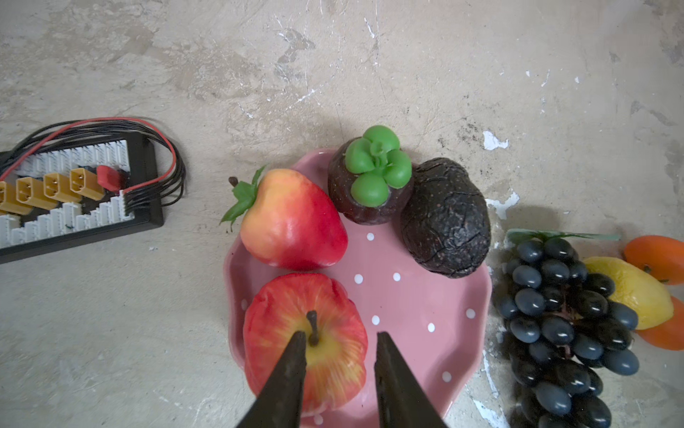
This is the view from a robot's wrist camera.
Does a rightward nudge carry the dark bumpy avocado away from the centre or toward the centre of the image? away from the centre
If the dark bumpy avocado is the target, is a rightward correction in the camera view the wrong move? no
